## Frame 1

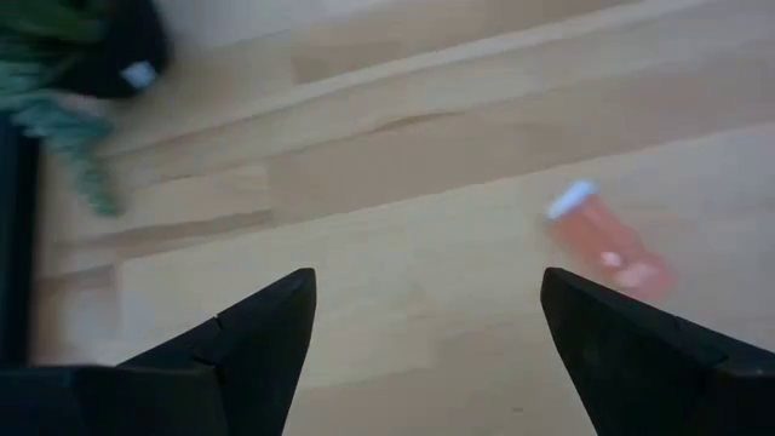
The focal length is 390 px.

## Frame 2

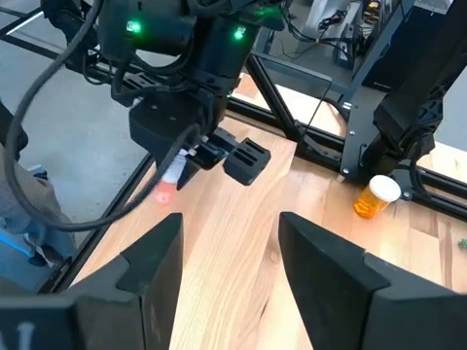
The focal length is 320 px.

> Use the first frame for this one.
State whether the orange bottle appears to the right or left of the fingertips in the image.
right
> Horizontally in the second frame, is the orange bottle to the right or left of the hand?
right
